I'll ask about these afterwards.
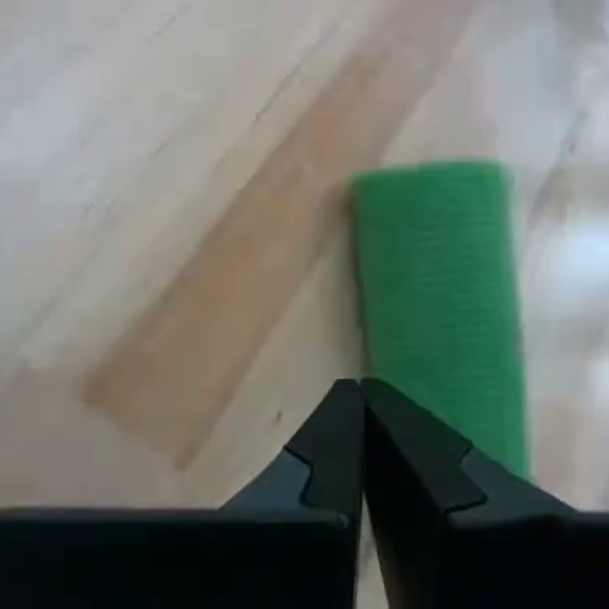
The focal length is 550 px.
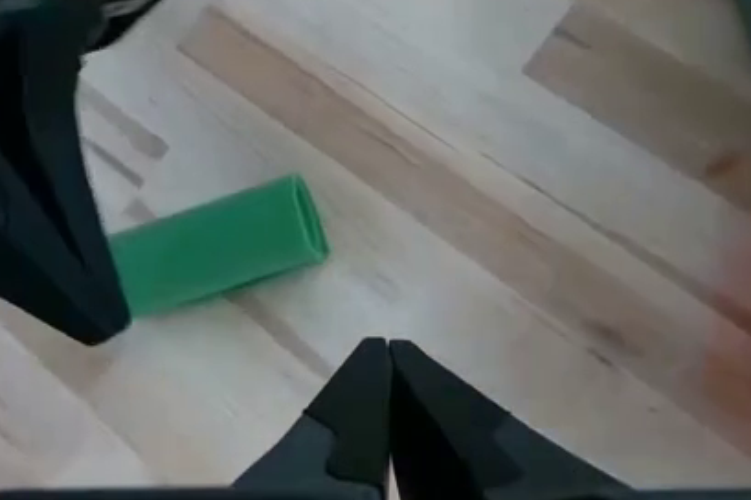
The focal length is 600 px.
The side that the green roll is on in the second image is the left.
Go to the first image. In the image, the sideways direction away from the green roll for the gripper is left.
